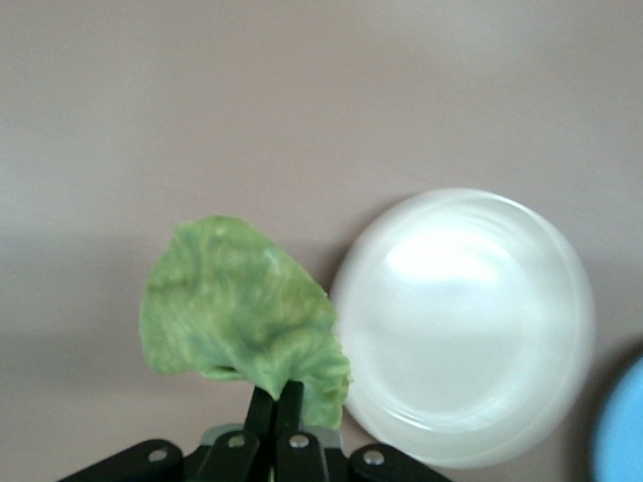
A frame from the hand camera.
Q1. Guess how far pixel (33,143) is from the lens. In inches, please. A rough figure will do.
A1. 11 in or so.

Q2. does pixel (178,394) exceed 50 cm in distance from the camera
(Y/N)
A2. N.

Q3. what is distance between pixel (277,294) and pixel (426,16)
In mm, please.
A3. I'd say 276 mm.

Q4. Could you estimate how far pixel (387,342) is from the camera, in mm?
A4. Estimated at 319 mm.

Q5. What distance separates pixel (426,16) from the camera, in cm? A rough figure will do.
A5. The depth is 34 cm.

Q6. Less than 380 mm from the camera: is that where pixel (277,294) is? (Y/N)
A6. Y.

